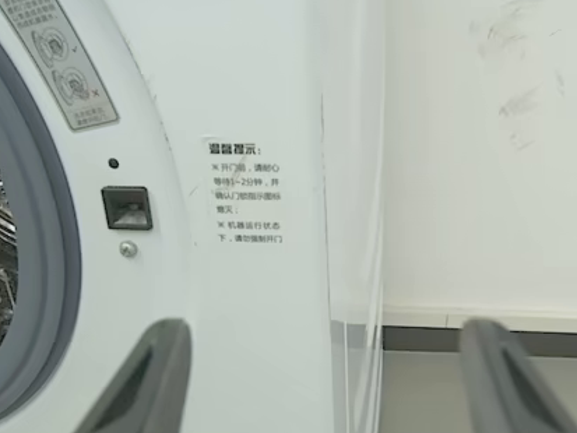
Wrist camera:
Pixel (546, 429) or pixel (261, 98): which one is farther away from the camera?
Pixel (261, 98).
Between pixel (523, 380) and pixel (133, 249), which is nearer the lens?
Pixel (523, 380).
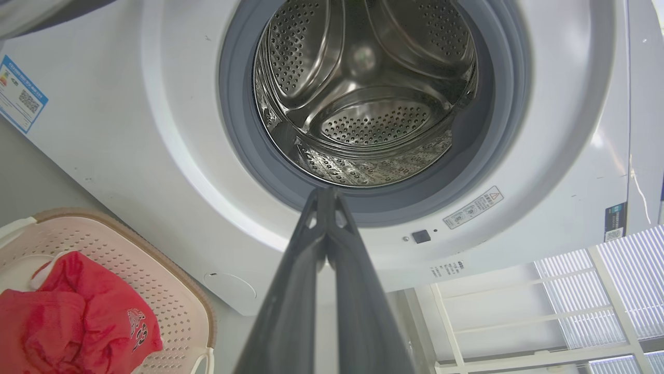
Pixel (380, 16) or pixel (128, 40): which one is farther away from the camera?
Pixel (380, 16).
